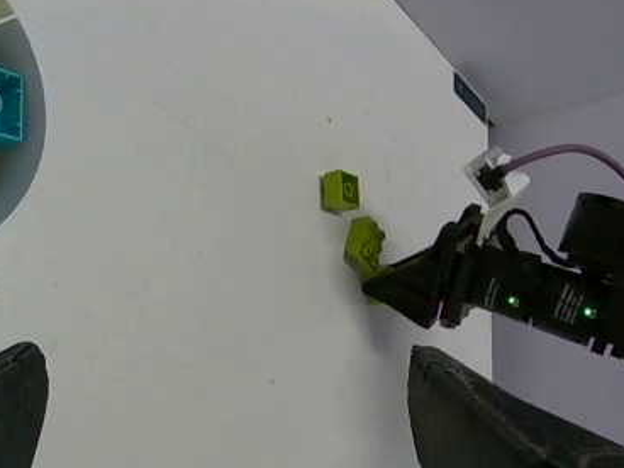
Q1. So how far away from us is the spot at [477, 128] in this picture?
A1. 98.6 centimeters

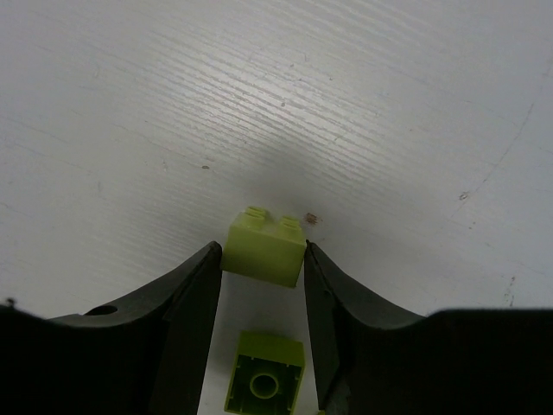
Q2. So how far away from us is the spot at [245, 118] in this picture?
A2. 15.7 centimeters

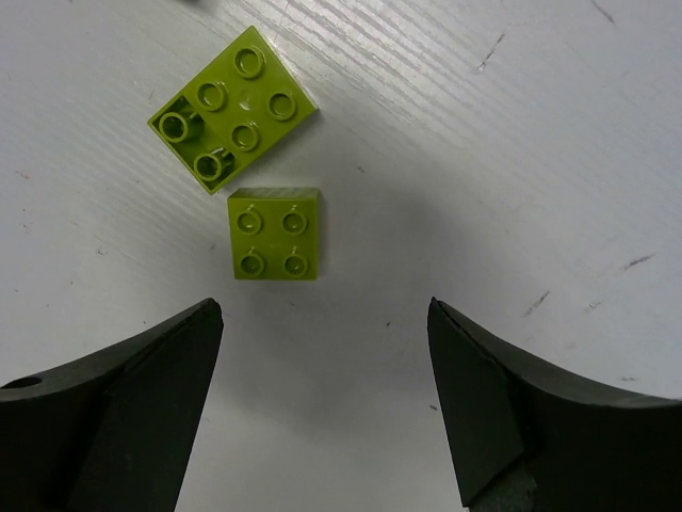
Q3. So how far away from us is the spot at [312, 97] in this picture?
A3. 15.3 centimeters

